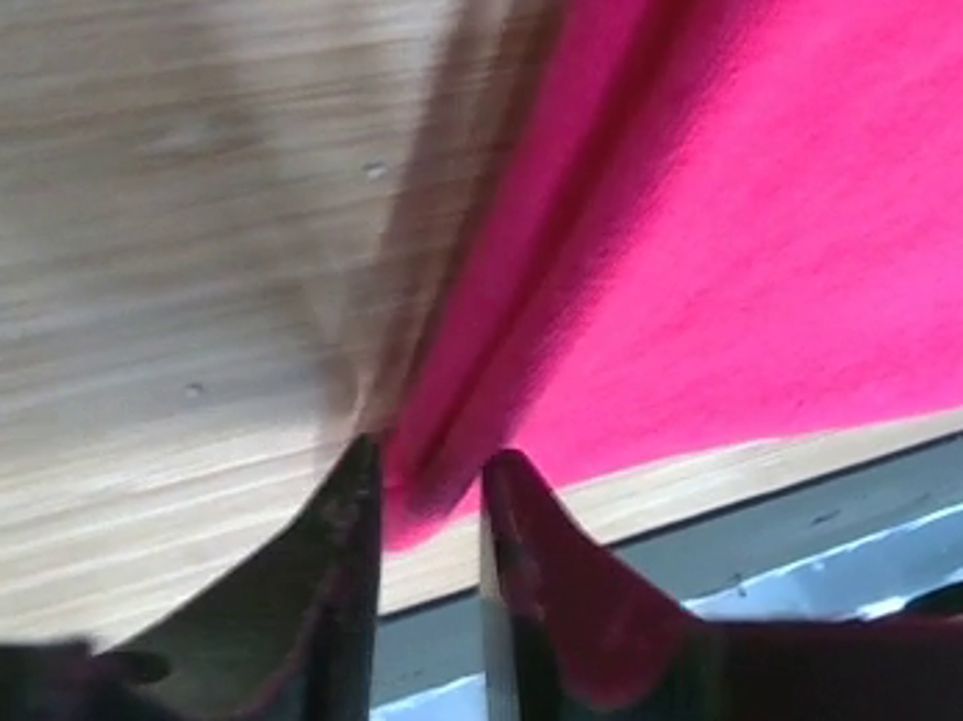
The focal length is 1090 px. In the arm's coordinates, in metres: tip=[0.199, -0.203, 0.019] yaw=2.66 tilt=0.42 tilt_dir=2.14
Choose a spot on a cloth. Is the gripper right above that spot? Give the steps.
Cloth: pixel (942, 98)
Going straight down, the gripper lands at: (431, 449)
Offset right in the picture ≈ 0.061 m
Offset up in the picture ≈ 0.048 m
Picture right, in the arm's axes = (cos(yaw), sin(yaw)) = (cos(2.66), sin(2.66)) = (-0.886, 0.463)
Picture up, in the arm's axes = (-sin(yaw), cos(yaw)) = (-0.463, -0.886)
Move = offset right × picture right + offset up × picture up = 0.061 × (-0.886, 0.463) + 0.048 × (-0.463, -0.886) = (-0.076, -0.014) m
Target = tip + move = (0.199, -0.203) + (-0.076, -0.014) = (0.123, -0.217) m
Length of the move = √((-0.076)² + (-0.014)²) = 0.077 m
Lined up (within 0.02 m)? 0.077 ≥ 0.02, so no
